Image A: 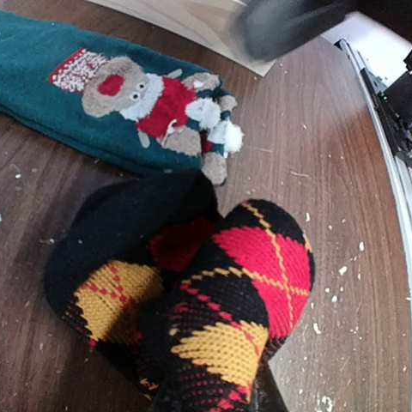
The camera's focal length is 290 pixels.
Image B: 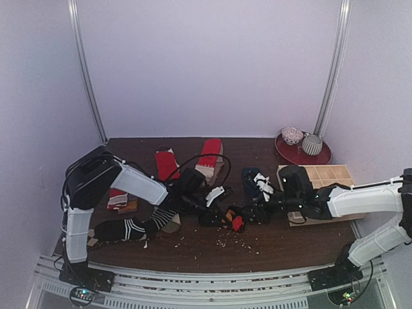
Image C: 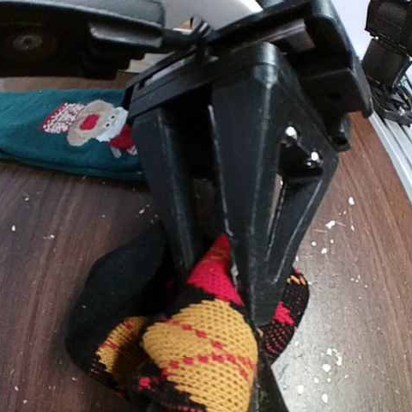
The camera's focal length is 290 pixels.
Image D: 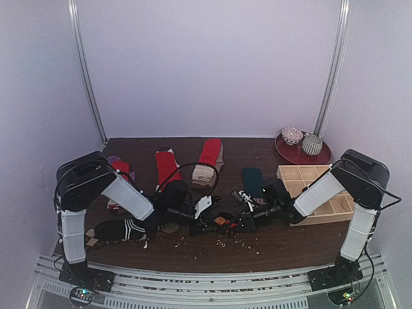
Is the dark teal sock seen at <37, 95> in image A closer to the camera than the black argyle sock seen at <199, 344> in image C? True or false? False.
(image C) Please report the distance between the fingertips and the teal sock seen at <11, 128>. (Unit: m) 0.192 metres.
